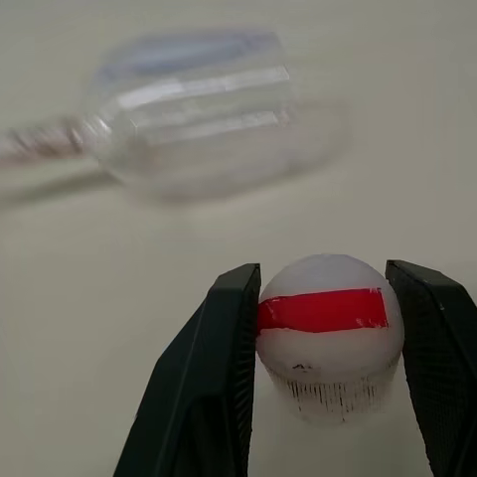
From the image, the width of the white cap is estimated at 2.9 centimetres.
